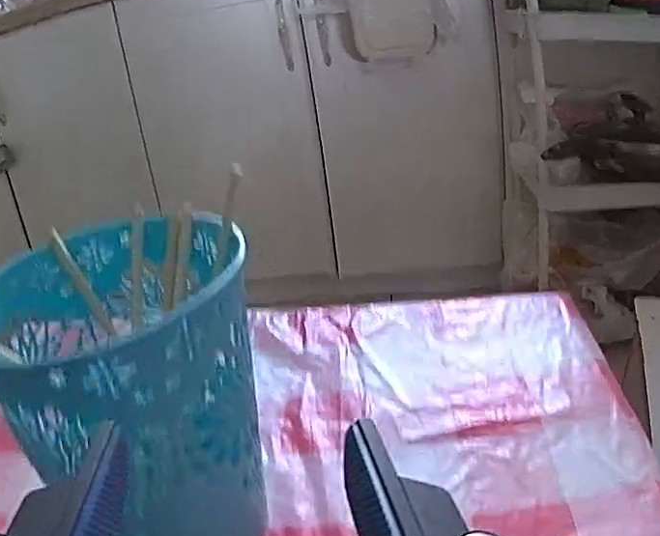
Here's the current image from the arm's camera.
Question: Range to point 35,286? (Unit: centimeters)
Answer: It's about 27.3cm away.

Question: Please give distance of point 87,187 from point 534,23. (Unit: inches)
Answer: Close to 38.7in.

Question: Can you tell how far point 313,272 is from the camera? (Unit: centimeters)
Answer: I'd say 131.4cm.

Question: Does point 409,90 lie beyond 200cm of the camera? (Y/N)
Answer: N

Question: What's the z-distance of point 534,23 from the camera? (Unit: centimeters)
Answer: About 81.3cm from the camera.

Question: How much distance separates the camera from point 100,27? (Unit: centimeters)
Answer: 108.6cm, roughly.

